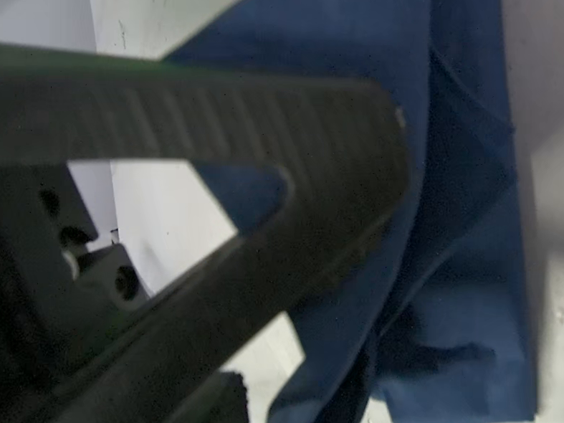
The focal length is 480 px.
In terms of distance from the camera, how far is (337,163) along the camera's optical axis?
0.194 ft

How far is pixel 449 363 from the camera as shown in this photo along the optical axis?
129 millimetres

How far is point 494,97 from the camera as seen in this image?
3.95 inches

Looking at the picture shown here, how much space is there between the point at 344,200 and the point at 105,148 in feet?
0.088

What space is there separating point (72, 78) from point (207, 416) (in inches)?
2.25

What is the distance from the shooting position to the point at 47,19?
646mm

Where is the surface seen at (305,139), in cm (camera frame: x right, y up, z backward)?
(0.3, 0.8, -5.8)

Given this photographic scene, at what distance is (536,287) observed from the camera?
0.350 ft

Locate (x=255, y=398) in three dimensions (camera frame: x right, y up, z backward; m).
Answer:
(-0.010, -0.096, -0.309)

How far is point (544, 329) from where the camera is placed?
10.8 centimetres

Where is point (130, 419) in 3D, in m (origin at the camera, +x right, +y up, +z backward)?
(-0.016, -0.022, -0.067)

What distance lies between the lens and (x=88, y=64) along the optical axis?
58 mm

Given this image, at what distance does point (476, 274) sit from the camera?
11.6 centimetres

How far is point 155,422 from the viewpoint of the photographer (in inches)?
2.67
